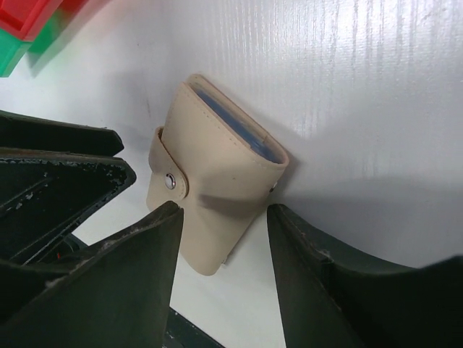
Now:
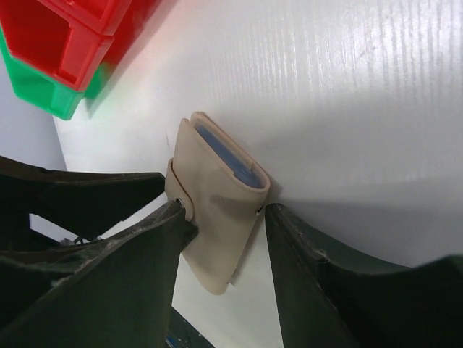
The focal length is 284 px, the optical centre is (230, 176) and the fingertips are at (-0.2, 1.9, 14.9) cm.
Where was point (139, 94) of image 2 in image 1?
[109, 50]
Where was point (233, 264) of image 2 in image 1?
[230, 245]
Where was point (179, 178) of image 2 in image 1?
[170, 151]
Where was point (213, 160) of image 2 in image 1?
[221, 130]
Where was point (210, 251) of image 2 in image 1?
[205, 230]
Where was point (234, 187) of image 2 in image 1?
[247, 160]
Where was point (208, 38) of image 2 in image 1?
out of view
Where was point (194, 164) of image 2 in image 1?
[194, 135]
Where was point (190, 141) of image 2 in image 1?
[190, 107]
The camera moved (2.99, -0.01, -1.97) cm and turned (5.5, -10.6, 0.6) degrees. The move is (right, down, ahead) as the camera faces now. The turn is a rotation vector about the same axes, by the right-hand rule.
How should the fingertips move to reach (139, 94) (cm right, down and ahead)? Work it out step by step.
Same point in image 1: (109, 50)
Lens distortion: small
With the camera's turn undone = (109, 50) rotated by (-5.5, 10.6, -0.6) degrees = (169, 88)
Parallax in x = 169 − 139 = 30 px
Pixels from centre = 169 − 230 = -61 px
Depth = (focal length × move right − pixels from centre × move ahead) ÷ parallax = (284 × 2.99 − (-61) × (-1.97)) ÷ 30 = (849.16 − 120.17) ÷ 30 = 728.99 ÷ 30 = 24.3 cm
Right of the camera = (x − centre x) × depth ÷ focal length = (139 − 230) × 24.3 ÷ 284 = -7.8 cm
Down from the camera = (y − centre y) × depth ÷ focal length = (94 − 176) × 24.3 ÷ 284 = -7.0 cm
From the fingertips = (right, down, depth) − fingertips = (-7.8, -7.0, 24.3) − (-0.2, 1.9, 14.9) = (-7.6, -8.9, 9.4) cm
Is that point where the fingertips would close? no
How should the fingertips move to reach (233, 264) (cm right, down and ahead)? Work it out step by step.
Same point in image 1: (230, 245)
Lens distortion: small
With the camera's turn undone = (230, 245) rotated by (-5.5, 10.6, -0.6) degrees = (285, 276)
Parallax in x = 285 − 233 = 52 px
Pixels from centre = 285 − 230 = 55 px
Depth = (focal length × move right − pixels from centre × move ahead) ÷ parallax = (284 × 2.99 − 55 × (-1.97)) ÷ 52 = (849.16 − (-108.35)) ÷ 52 = 957.51 ÷ 52 = 18.4 cm
Right of the camera = (x − centre x) × depth ÷ focal length = (233 − 230) × 18.4 ÷ 284 = 0.2 cm
Down from the camera = (y − centre y) × depth ÷ focal length = (264 − 176) × 18.4 ÷ 284 = 5.7 cm
From the fingertips = (right, down, depth) − fingertips = (0.2, 5.7, 18.4) − (-0.2, 1.9, 14.9) = (0.4, 3.8, 3.5) cm
Is that point where the fingertips would close? no
